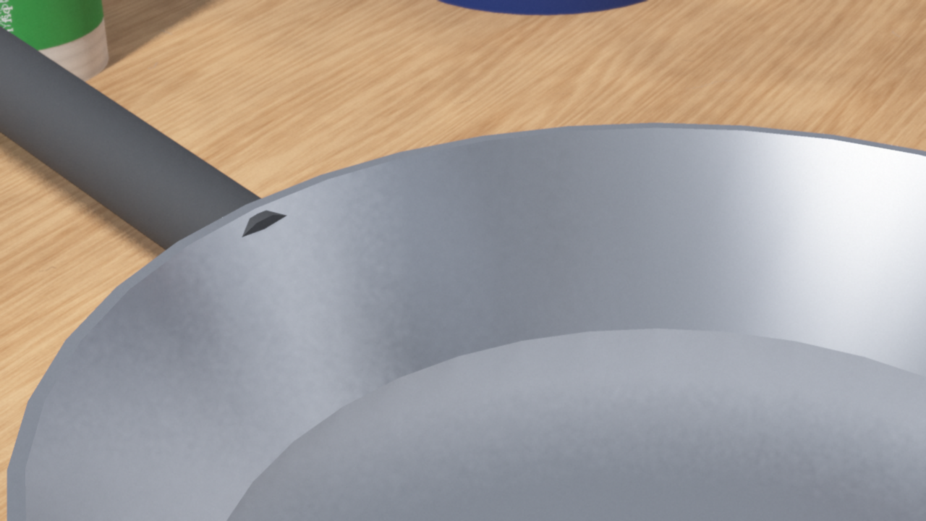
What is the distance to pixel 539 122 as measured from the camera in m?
0.510

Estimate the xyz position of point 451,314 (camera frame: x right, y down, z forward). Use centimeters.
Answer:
(-0.3, 1.2, 38.6)

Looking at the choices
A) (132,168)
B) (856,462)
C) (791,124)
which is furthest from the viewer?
(791,124)

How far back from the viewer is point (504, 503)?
0.337 meters

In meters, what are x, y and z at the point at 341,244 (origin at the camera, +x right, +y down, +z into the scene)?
(-0.027, -0.004, 0.374)

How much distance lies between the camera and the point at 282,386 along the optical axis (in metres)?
0.358

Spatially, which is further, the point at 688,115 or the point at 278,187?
the point at 688,115

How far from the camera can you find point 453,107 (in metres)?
0.521

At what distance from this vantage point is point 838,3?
0.597 meters

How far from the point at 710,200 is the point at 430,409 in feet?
0.280

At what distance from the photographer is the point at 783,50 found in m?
0.558

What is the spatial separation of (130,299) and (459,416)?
0.254ft

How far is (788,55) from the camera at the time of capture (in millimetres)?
554

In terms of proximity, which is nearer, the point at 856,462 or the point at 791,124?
the point at 856,462

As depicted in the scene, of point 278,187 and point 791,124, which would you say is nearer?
point 278,187

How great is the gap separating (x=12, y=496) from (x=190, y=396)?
0.068m

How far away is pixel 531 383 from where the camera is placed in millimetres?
375

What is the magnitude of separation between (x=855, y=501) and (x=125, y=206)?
6.74 inches

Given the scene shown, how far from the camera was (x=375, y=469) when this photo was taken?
1.140ft

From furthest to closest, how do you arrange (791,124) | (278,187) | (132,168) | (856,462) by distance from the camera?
(791,124)
(278,187)
(132,168)
(856,462)

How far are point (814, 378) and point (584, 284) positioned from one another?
0.057 metres

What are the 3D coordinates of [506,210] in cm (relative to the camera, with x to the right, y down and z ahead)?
(1.0, -1.2, 39.2)

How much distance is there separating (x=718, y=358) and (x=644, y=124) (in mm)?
59
